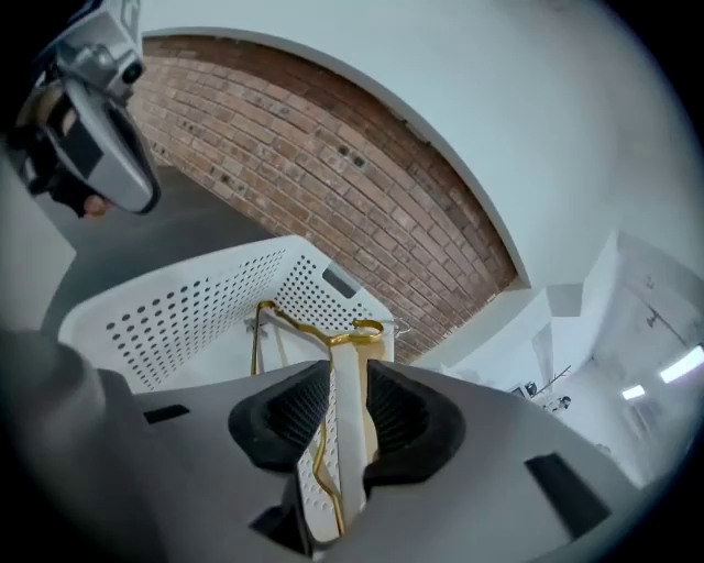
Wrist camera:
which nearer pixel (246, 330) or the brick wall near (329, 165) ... pixel (246, 330)
